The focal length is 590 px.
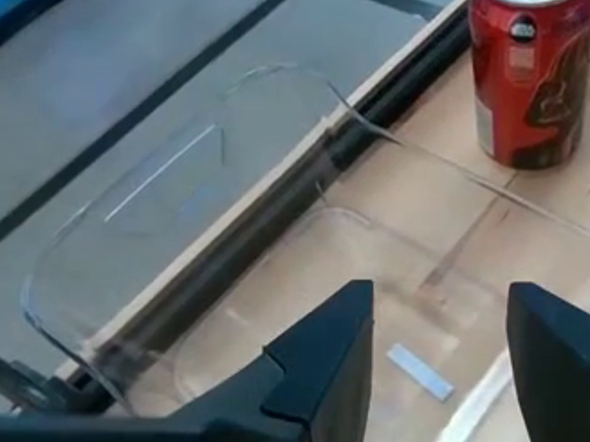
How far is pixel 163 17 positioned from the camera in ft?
7.236

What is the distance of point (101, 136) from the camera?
6.280ft

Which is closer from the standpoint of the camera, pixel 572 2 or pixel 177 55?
pixel 572 2

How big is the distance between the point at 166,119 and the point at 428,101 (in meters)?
1.548

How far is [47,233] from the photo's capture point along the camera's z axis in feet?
5.696

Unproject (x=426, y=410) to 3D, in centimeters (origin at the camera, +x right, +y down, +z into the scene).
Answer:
(6.6, 9.5, 28.8)

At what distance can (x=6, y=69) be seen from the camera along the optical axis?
2288 mm

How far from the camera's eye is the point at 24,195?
1.856m

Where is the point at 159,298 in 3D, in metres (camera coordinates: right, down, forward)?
(-0.076, 0.045, 0.357)

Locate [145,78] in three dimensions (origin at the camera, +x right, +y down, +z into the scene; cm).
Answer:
(-48.3, -47.2, 201.8)

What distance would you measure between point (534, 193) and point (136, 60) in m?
1.956

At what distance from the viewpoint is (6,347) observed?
1.548 metres

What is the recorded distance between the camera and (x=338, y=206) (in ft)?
1.240

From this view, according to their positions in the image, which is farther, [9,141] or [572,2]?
[9,141]

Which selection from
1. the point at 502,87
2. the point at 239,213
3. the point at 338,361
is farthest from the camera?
the point at 239,213

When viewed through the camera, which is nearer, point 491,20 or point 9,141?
point 491,20

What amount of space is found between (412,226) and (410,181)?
0.036 metres

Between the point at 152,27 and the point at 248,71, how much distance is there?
0.513 metres

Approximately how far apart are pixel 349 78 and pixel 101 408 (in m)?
1.507

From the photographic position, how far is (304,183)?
38.1 centimetres

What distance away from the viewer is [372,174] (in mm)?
384

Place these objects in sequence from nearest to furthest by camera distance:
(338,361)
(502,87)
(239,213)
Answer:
(338,361) < (502,87) < (239,213)

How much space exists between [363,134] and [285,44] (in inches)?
63.01
